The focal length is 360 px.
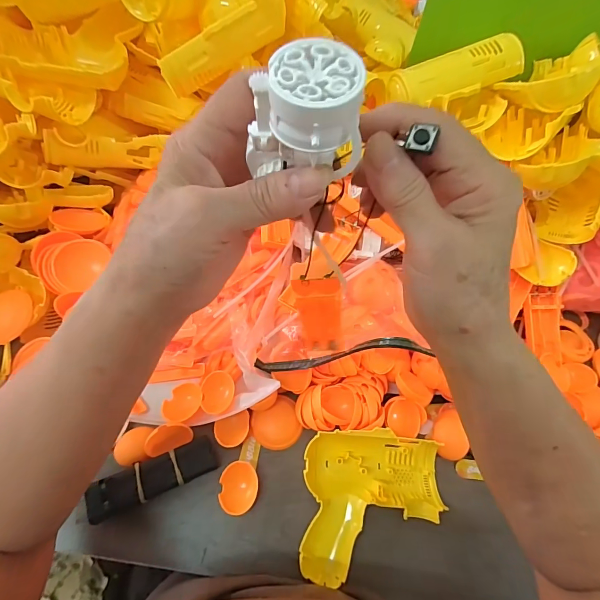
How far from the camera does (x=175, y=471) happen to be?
327 millimetres

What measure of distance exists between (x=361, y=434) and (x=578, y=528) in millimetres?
174

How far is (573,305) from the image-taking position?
443mm

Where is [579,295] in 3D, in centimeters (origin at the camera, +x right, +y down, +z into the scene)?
(31.2, -0.5, 40.2)

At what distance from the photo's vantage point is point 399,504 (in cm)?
32.9

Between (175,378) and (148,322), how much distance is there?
0.24 meters

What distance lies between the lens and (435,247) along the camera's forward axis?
0.508 ft

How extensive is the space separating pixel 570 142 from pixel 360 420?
0.34m

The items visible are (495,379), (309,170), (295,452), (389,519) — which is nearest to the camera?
(309,170)

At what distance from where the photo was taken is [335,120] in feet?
0.43

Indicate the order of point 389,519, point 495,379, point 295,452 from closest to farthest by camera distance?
point 495,379
point 389,519
point 295,452

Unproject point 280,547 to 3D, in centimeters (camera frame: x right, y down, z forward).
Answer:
(-1.7, 22.1, 32.2)

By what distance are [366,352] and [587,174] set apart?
31.3 cm

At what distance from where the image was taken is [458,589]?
320 millimetres

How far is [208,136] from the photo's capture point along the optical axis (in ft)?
0.52

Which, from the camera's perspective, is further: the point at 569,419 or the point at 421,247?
the point at 569,419

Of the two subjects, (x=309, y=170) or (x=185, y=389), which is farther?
(x=185, y=389)

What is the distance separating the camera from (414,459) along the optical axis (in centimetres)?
35.8

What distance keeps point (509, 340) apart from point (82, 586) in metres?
0.52

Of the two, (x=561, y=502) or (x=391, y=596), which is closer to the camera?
(x=561, y=502)

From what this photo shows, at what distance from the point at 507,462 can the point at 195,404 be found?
278 mm

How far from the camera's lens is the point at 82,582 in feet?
1.36

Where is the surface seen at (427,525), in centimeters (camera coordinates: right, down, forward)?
(11.8, 20.8, 33.3)
